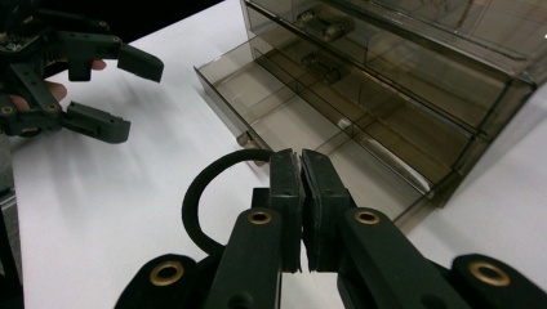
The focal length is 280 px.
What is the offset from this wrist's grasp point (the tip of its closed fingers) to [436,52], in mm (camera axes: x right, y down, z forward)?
(67, -54, 16)

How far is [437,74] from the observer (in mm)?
133

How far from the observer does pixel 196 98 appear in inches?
11.57

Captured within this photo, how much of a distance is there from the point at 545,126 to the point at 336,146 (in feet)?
0.511

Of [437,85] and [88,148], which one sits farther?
[88,148]

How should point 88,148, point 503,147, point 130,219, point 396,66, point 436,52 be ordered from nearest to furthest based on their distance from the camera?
point 436,52 < point 396,66 < point 503,147 < point 130,219 < point 88,148

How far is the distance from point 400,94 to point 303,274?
0.122 metres

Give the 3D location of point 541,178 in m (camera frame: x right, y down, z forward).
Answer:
(0.180, 0.016, 0.187)

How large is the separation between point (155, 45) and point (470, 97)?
370 millimetres

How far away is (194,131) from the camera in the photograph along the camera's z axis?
10.41 inches

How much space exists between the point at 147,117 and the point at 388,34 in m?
0.238

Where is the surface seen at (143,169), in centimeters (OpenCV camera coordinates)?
(-11.3, 1.3, 24.5)

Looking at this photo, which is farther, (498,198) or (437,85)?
(498,198)

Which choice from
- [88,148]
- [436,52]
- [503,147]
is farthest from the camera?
[88,148]

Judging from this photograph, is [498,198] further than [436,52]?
Yes

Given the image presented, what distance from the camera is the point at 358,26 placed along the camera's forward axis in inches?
6.35

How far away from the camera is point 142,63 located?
0.858ft

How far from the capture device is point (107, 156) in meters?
0.261

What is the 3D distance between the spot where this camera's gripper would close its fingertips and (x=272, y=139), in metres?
0.130

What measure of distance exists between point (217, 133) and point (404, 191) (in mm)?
163

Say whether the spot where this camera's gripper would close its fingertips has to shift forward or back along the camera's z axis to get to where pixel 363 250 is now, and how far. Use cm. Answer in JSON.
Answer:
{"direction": "back", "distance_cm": 5.4}

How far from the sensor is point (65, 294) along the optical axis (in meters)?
0.187

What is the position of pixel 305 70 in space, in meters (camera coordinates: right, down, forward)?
(0.027, -0.070, 0.234)

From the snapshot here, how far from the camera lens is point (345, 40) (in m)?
0.176

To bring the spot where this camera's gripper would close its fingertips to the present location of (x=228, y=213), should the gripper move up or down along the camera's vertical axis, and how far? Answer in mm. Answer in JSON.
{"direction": "down", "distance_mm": 37}

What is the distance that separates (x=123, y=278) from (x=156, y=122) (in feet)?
0.487

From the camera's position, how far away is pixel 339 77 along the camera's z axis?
200 mm
